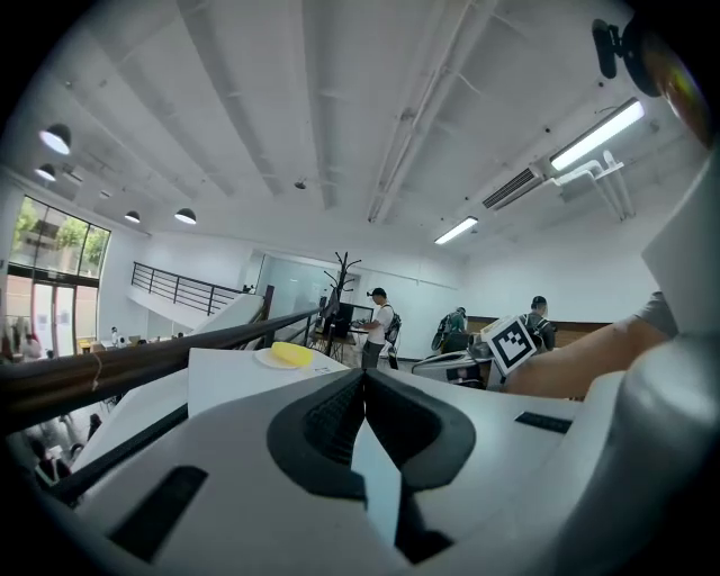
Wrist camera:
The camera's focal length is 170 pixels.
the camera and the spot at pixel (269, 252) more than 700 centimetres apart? No
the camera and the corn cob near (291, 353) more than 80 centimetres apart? No
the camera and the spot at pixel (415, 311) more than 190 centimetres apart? Yes
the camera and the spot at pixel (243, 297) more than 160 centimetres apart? Yes
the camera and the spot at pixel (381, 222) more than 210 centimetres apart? Yes
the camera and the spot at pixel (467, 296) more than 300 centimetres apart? Yes
